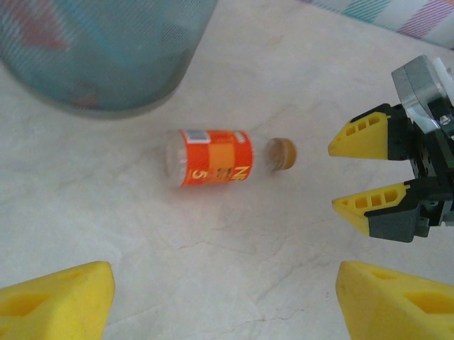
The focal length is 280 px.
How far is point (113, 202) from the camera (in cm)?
28.0
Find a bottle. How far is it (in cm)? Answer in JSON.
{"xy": [201, 157], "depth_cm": 26.6}
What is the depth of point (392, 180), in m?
0.444
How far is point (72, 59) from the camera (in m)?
0.230
